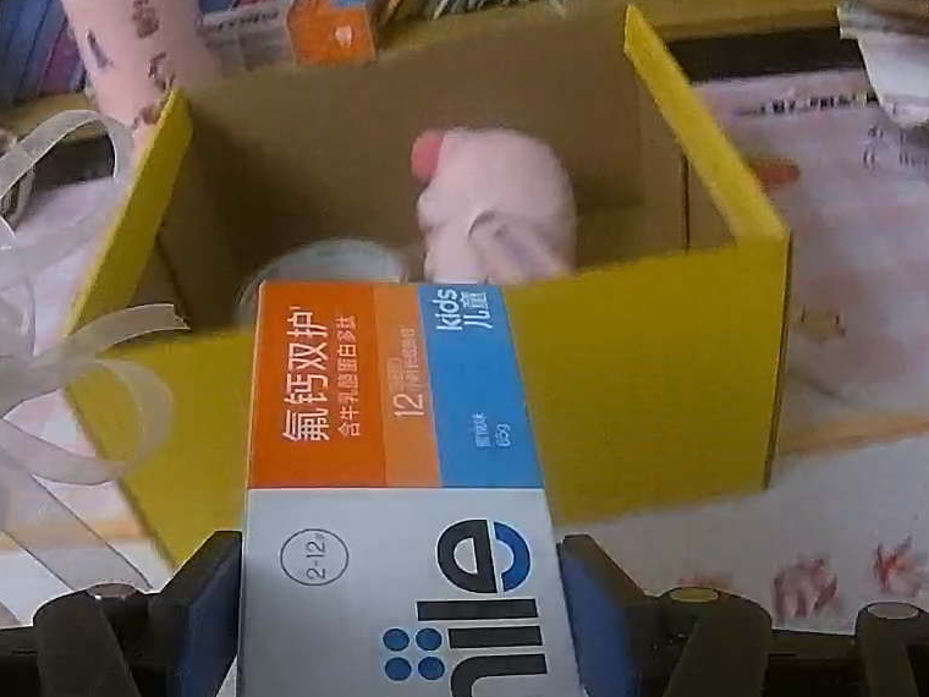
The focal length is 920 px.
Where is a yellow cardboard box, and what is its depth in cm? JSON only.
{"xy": [648, 357], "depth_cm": 28.8}
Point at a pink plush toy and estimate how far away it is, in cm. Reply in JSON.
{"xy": [499, 208], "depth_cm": 40.2}
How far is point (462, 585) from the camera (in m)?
0.126
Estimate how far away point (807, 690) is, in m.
0.082
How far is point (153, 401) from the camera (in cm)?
29.6
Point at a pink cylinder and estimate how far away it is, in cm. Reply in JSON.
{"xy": [132, 10], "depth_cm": 51.7}
